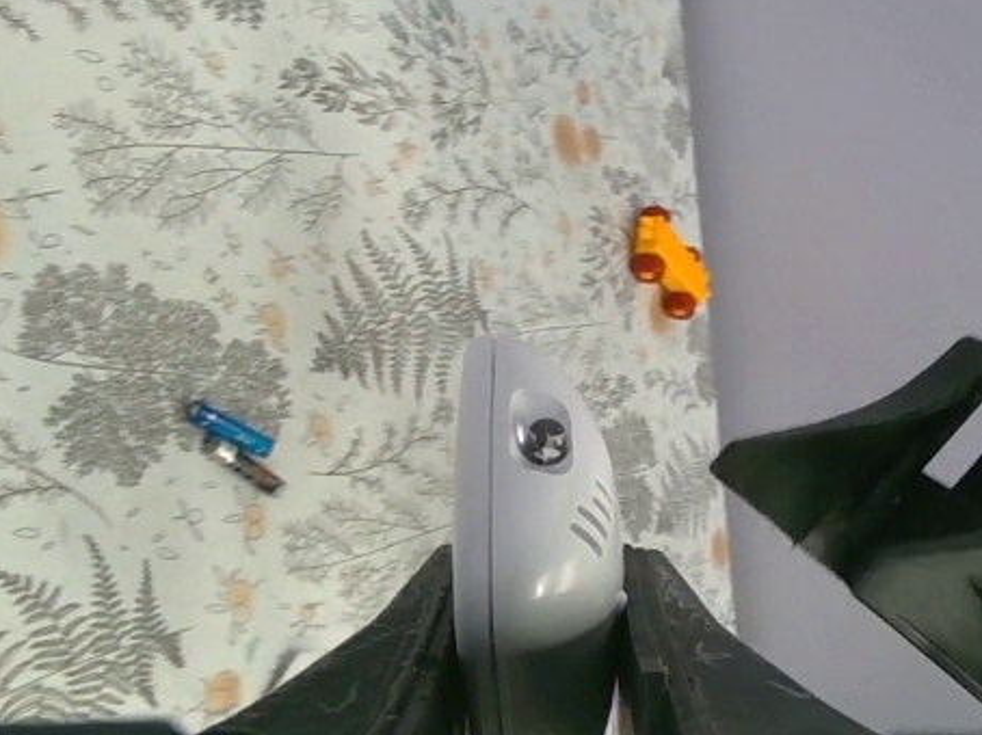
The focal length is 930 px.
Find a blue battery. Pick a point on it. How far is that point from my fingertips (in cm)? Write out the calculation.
Where the fingertips would meet: at (557, 568), depth ≈ 14.9 cm
Blue battery: at (213, 420), depth ≈ 40.4 cm
Ahead = object depth − fingertip depth = 40.4 − 14.9 = 25.5 cm
Right of the fingertips ≈ -15.4 cm
Down from the fingertips ≈ -3.2 cm
Total distance = √(ahead² + right² + down²) = √(25.5² + (-15.4)² + (-3.2)²) = 30.0 cm
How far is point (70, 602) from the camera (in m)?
0.355
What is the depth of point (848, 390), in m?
0.874
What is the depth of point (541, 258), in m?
0.660
